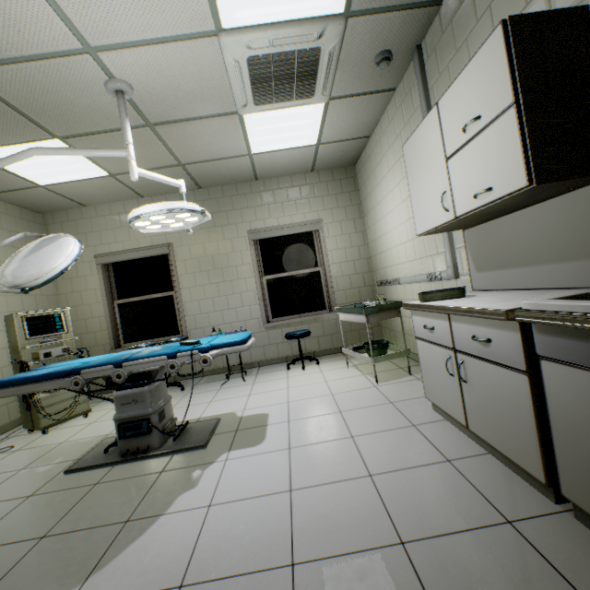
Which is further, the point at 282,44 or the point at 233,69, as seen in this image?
the point at 233,69

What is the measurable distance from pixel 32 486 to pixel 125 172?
3.81 meters

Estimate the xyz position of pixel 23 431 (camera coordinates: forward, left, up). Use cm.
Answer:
(383, 352, -178)

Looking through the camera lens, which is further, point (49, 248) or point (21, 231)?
point (21, 231)

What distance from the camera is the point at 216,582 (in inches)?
50.9

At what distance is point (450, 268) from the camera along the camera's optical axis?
9.20 feet

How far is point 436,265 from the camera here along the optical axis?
123 inches

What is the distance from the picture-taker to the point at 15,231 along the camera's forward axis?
458 centimetres

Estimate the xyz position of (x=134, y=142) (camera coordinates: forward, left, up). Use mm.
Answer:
(3531, 1926, 1826)

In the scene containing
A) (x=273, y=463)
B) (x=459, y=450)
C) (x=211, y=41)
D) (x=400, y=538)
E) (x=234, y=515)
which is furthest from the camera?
(x=211, y=41)

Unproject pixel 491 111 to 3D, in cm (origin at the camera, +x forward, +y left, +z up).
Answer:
(153, -102, 95)

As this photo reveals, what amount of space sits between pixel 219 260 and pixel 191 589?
14.8 ft

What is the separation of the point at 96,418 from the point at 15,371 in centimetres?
114

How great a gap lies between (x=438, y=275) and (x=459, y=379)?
135 cm

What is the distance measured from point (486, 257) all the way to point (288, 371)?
3.20 meters

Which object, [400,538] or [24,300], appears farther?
[24,300]

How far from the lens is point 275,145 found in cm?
414

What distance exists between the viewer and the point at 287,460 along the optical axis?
215 cm

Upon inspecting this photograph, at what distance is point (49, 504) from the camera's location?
2092 millimetres

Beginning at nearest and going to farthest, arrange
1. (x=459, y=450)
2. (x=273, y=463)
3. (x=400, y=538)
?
(x=400, y=538), (x=459, y=450), (x=273, y=463)

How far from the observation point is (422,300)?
230cm

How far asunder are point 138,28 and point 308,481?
338 cm

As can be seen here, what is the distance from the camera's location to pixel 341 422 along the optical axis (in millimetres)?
2600
